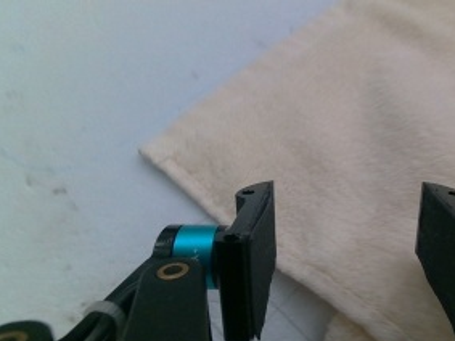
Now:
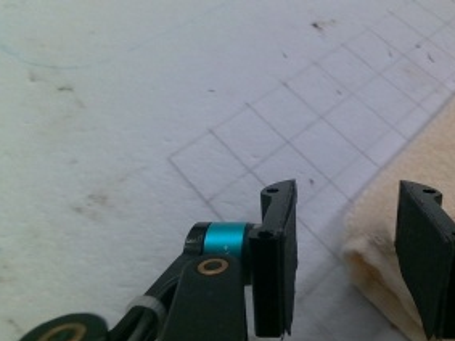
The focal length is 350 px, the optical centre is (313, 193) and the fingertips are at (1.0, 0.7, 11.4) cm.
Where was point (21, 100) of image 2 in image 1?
[19, 206]
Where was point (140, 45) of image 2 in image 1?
[130, 139]
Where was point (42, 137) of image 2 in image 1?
[38, 244]
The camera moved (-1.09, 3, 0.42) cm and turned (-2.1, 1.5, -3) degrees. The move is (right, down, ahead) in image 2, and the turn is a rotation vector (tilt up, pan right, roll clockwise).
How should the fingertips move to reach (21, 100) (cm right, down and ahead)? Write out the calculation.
Match in image 1: (19, 206)
Lens distortion: small
With the camera's turn undone = (19, 206) rotated by (2.1, -1.5, 3) degrees = (3, 177)
Disparity in y = 177 - 100 = 77 px
Pixels from centre = 177 - 193 = -16 px
Depth = (focal length * move down - pixels from centre * move ahead) / disparity = (350 * 3 - (-16) * 0.42) / 77 = (1050 - (-6.72)) / 77 = 1056.72 / 77 = 13.7 cm
Right of the camera = (x - centre x) * depth / focal length = (21 - 313) * 13.7 / 350 = -11.4 cm
Down from the camera = (y - centre y) * depth / focal length = (100 - 193) * 13.7 / 350 = -3.6 cm
Offset = (right, down, depth) - fingertips = (-11.4, -3.6, 13.7) - (1.0, 0.7, 11.4) = (-12.4, -4.3, 2.3) cm
Would closing now pinch that exact spot? no
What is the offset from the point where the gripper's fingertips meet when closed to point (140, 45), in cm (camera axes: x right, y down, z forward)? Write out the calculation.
Match in image 1: (130, 139)
Lens distortion: small
With the camera's turn undone = (130, 139) rotated by (2.1, -1.5, 3) degrees = (120, 115)
Disparity in y = 115 - 45 = 70 px
Pixels from centre = 115 - 193 = -78 px
Depth = (focal length * move down - pixels from centre * move ahead) / disparity = (350 * 3 - (-78) * 0.42) / 70 = (1050 - (-32.76)) / 70 = 1082.76 / 70 = 15.5 cm
Right of the camera = (x - centre x) * depth / focal length = (140 - 313) * 15.5 / 350 = -7.7 cm
Down from the camera = (y - centre y) * depth / focal length = (45 - 193) * 15.5 / 350 = -6.6 cm
Offset = (right, down, depth) - fingertips = (-7.7, -6.6, 15.5) - (1.0, 0.7, 11.4) = (-8.7, -7.3, 4.1) cm
Would closing now pinch that exact spot? no
